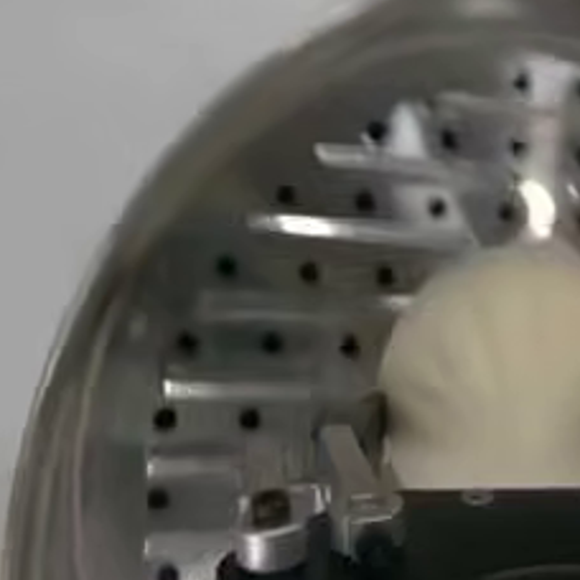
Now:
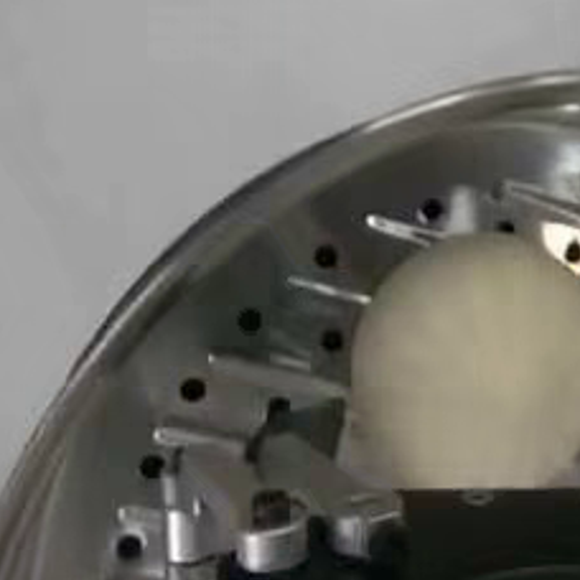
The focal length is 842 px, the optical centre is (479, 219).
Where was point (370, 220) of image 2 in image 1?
[318, 149]
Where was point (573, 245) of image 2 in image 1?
[515, 141]
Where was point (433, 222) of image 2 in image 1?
[379, 141]
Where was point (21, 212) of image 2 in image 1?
out of view
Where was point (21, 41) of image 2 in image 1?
out of view
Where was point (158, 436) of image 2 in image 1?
[162, 387]
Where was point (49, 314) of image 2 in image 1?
[38, 325]
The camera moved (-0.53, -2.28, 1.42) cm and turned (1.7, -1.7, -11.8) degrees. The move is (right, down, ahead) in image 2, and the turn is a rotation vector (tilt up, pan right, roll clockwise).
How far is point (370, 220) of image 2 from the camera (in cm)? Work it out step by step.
In image 1: (318, 149)
Lens distortion: small
With the camera's turn undone = (318, 149) rotated by (-1.7, 1.7, 11.8) degrees = (359, 146)
Disparity in y = 146 - 220 = -74 px
Pixels from centre = 146 - 219 = -73 px
Depth = (focal length * move down - pixels from centre * move ahead) / disparity = (842 * (-2.28) - (-73) * 1.42) / (-74) = (-1919.76 - (-103.66)) / (-74) = -1816.1 / (-74) = 24.5 cm
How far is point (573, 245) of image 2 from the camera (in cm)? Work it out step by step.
In image 1: (515, 141)
Lens distortion: small
With the camera's turn undone = (515, 141) rotated by (-1.7, 1.7, 11.8) degrees = (552, 177)
Disparity in y = 177 - 245 = -68 px
Pixels from centre = 177 - 219 = -42 px
Depth = (focal length * move down - pixels from centre * move ahead) / disparity = (842 * (-2.28) - (-42) * 1.42) / (-68) = (-1919.76 - (-59.64)) / (-68) = -1860.12 / (-68) = 27.4 cm
